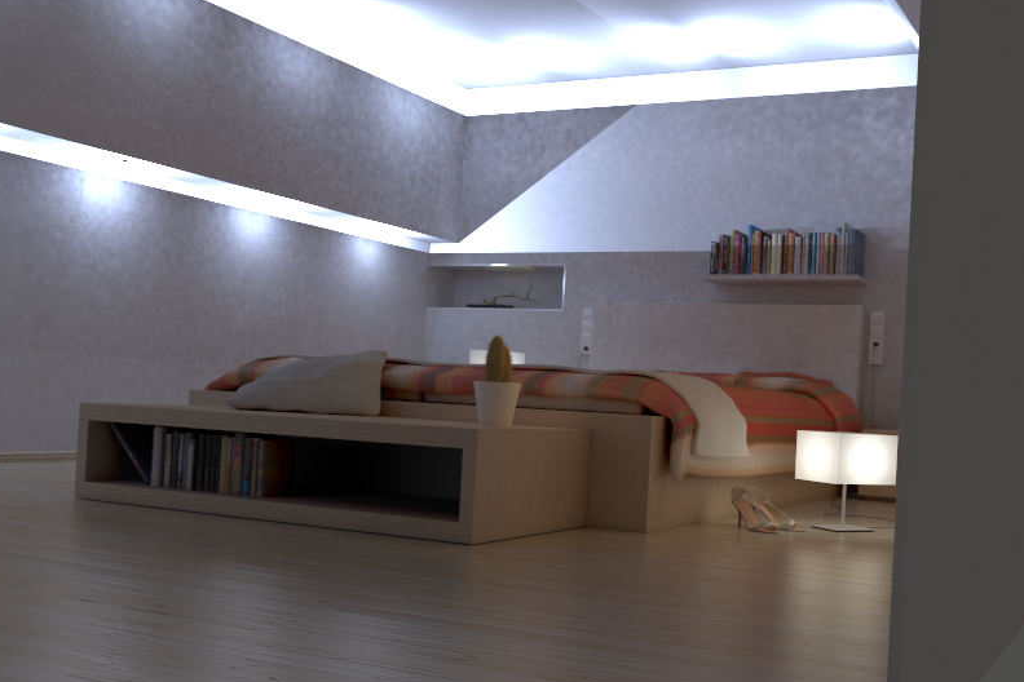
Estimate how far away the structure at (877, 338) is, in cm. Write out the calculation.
Edges: (877, 311), (875, 365)
Real size ≈ 29.8 cm
Size in the image = √((877 − 875)² + (365 − 311)²) = 54 px
Focal length ≈ 1150 px
Depth = focal length × real size / size in the image = 1150 × 29.8 / 54 = 634.6 cm
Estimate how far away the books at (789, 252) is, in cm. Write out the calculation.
Edges: (791, 229), (788, 274)
Real size ≈ 25.2 cm
Size in the image = √((791 − 788)² + (274 − 229)²) = 45 px
Depth = focal length × real size / size in the image = 1150 × 25.2 / 45 = 644.0 cm
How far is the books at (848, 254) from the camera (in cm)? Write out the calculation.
Edges: (849, 225), (846, 275)
Real size ≈ 27.1 cm
Size in the image = √((849 − 846)² + (275 − 225)²) = 50 px
Depth = focal length × real size / size in the image = 1150 × 27.1 / 50 = 623.3 cm
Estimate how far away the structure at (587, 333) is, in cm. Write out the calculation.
Edges: (587, 306), (585, 355)
Real size ≈ 30.2 cm
Size in the image = √((587 − 585)² + (355 − 306)²) = 49 px
Depth = focal length × real size / size in the image = 1150 × 30.2 / 49 = 708.8 cm
